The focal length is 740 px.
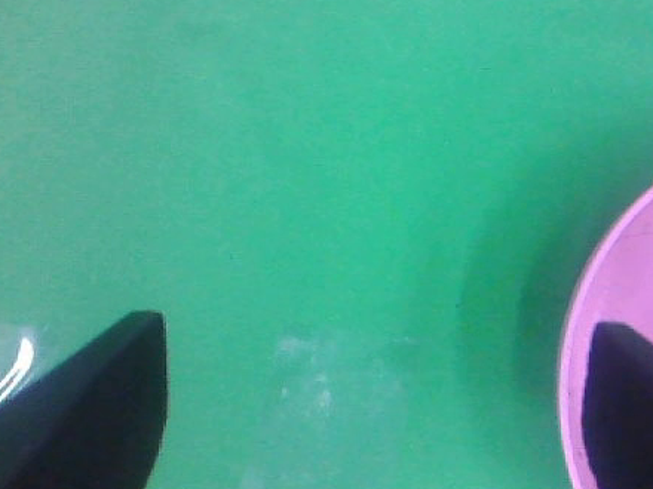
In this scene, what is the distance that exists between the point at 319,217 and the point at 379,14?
0.09 meters

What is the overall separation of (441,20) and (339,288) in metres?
0.12

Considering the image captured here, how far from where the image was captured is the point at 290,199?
313 millimetres

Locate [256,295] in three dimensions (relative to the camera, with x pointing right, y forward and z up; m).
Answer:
(-0.029, 0.313, -0.021)

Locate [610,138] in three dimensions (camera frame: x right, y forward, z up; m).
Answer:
(0.122, 0.309, 0.045)

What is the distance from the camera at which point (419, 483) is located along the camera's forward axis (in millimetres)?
308

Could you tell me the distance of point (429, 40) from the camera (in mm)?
313

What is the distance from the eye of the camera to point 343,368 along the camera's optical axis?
0.31 meters

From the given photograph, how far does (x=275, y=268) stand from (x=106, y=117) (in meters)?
0.10

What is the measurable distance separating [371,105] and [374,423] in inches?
5.18

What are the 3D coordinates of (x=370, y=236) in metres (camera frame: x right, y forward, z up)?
(0.018, 0.312, 0.003)

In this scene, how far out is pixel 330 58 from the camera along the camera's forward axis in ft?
1.03

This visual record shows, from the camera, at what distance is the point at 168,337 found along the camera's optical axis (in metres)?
0.31

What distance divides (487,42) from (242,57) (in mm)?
106

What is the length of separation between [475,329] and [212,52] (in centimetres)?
16.1

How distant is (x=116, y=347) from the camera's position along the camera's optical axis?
4.07 inches

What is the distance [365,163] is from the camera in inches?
12.30

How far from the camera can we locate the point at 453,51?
312mm
